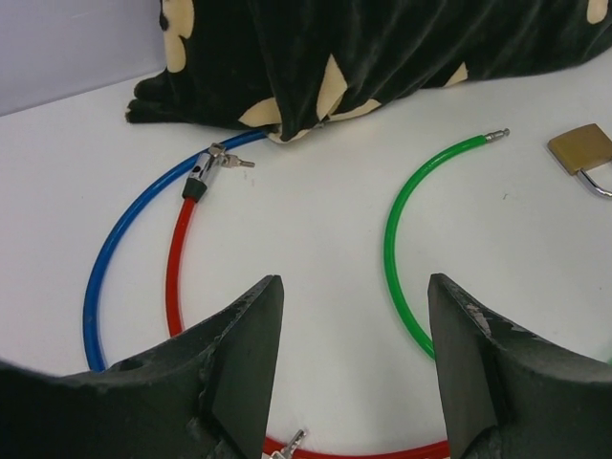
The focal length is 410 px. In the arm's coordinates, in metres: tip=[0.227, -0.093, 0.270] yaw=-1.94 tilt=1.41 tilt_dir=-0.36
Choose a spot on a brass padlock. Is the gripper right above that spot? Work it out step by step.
Brass padlock: pixel (583, 148)
Where the gripper would land: (373, 394)
Error right in the image ~ 0.253 m
Error up in the image ~ 0.265 m
Image right, in the arm's axes = (cos(yaw), sin(yaw)) = (cos(-1.94), sin(-1.94)) = (-0.361, -0.933)
Image up, in the arm's axes = (-sin(yaw), cos(yaw)) = (0.933, -0.361)
Move = error right * image right + error up * image up = 0.253 * (-0.361, -0.933) + 0.265 * (0.933, -0.361) = (0.156, -0.332) m
New position = tip + move = (0.227, -0.093) + (0.156, -0.332) = (0.383, -0.425) m
Distance to move = sqrt(0.156**2 + (-0.332)**2) = 0.367 m
Lined up (within 0.02 m)? 0.367 >= 0.02, so no
